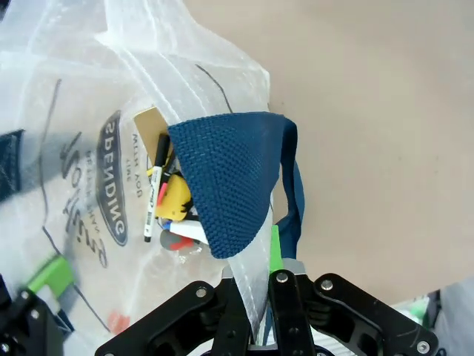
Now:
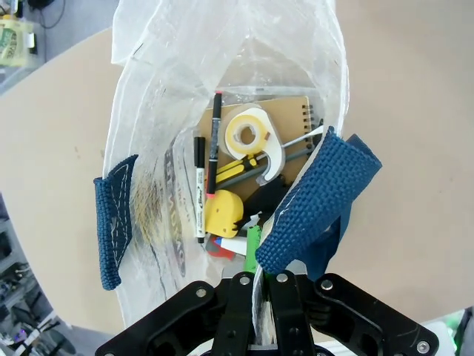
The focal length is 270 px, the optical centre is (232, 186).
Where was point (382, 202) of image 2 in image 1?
[326, 182]
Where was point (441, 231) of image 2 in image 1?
[391, 212]
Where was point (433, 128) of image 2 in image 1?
[377, 110]
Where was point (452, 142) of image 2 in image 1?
[399, 124]
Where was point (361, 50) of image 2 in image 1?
[304, 37]
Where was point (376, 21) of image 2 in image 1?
[321, 10]
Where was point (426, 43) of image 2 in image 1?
[371, 30]
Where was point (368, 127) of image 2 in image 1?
[310, 110]
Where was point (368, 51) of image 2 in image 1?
[311, 38]
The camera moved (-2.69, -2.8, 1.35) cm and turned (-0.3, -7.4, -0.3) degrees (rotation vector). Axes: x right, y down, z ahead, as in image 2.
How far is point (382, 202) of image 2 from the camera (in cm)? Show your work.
Same point in image 1: (326, 182)
Lens distortion: too large to triangulate
Estimated depth ≈ 32.5 cm
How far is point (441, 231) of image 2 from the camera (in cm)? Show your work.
Same point in image 1: (391, 212)
Lens distortion: too large to triangulate
Estimated depth ≈ 30.8 cm
